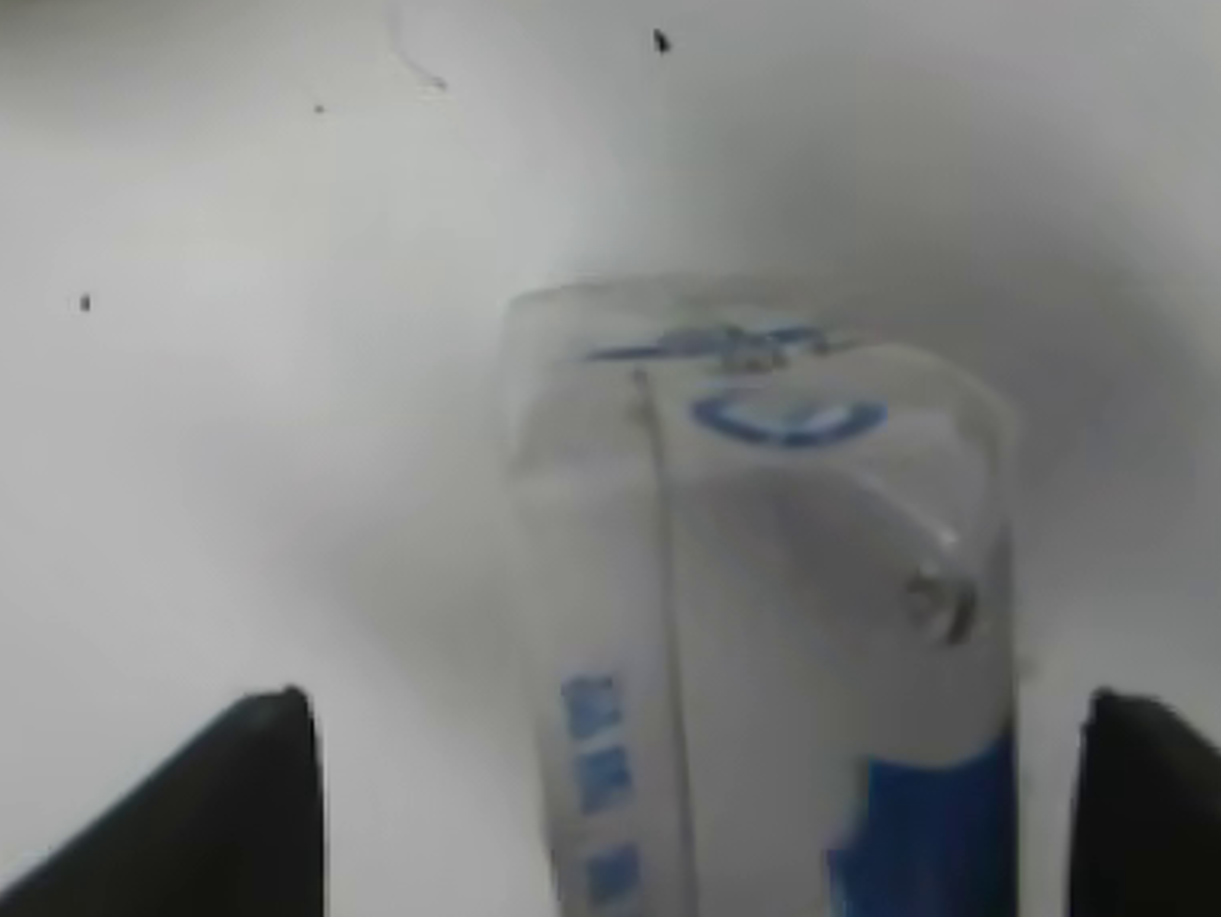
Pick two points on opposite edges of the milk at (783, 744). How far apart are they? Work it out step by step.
Actual size ~ 3.4 cm
Edge pixels: (540, 756), (1017, 734)
Size in the image = sqrt((1017 - 540)**2 + (756 - 734)**2) = 478 px
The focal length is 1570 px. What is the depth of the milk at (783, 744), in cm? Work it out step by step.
Distance from the camera = focal length * actual size / size in the image = 1570 * 3.4 / 478 = 11.2 cm
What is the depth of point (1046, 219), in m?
0.21
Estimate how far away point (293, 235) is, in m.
0.21
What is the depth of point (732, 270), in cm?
21.3
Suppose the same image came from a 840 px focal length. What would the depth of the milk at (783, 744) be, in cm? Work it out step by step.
Distance from the camera = focal length * actual size / size in the image = 840 * 3.4 / 478 = 6.0 cm
